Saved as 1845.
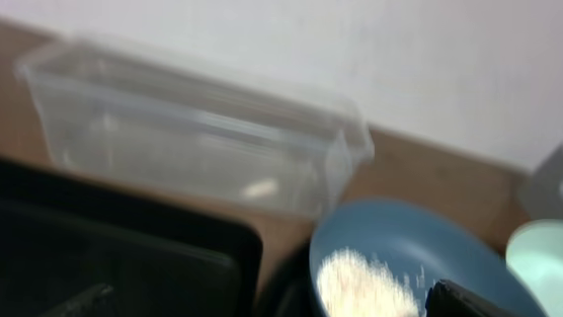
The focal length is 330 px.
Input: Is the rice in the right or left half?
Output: right
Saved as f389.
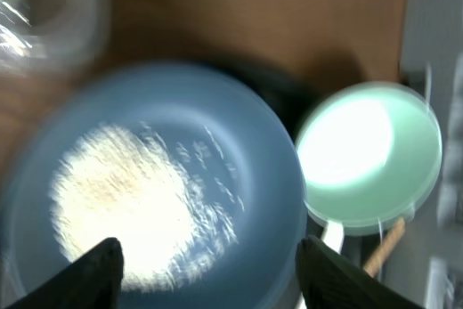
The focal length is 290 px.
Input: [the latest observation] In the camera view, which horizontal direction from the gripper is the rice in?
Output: left
